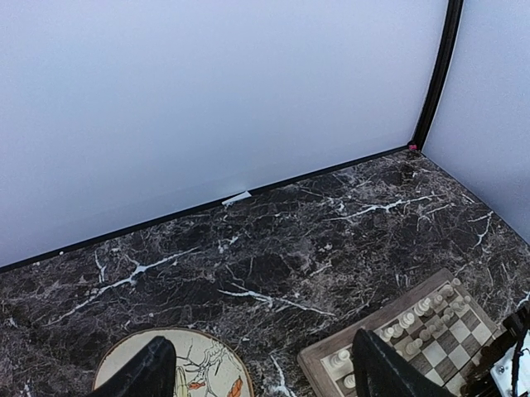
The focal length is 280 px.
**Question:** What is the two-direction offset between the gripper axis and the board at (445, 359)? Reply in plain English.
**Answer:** Needs 247 mm right and 220 mm down to point at the board at (445, 359).

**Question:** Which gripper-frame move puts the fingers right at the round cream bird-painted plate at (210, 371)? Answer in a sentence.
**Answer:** Travel 60 mm left, 224 mm down and 125 mm forward.

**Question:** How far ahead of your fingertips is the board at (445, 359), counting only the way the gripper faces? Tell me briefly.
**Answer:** Looks like 107 mm.

